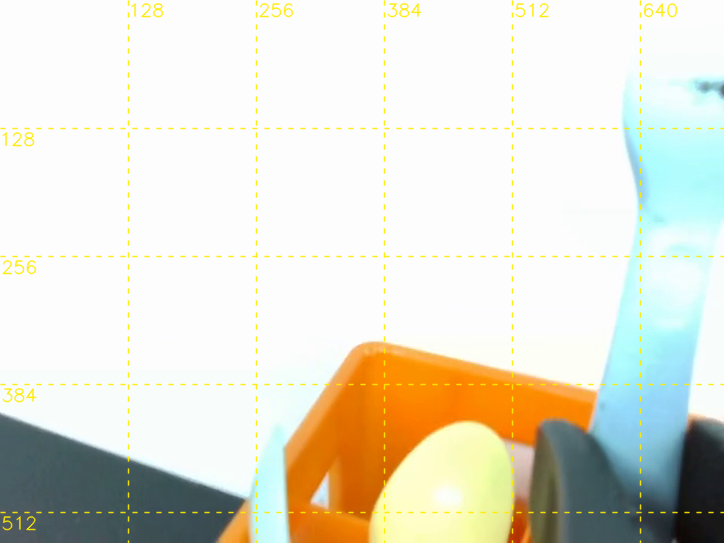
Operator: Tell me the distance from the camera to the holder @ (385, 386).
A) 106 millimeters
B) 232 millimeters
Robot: B
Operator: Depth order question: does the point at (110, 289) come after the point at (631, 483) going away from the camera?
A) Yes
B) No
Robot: A
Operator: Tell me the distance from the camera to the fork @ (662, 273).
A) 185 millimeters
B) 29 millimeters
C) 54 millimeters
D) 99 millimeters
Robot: D
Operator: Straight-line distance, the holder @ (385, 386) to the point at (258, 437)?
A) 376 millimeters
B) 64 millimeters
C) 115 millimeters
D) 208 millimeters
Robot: C
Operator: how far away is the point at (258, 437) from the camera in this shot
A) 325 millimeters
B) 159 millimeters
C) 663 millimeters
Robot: A
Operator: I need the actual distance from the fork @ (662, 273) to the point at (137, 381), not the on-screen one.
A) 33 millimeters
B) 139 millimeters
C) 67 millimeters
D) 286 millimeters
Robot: D
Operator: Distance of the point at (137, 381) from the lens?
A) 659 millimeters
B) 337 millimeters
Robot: B
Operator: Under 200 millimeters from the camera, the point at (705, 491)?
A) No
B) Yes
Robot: B
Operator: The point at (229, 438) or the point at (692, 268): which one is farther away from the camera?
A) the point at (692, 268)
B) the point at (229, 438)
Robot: B
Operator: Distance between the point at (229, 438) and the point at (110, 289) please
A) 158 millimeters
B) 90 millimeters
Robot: B
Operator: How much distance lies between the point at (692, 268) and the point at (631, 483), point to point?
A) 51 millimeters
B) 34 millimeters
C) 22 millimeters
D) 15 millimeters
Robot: B
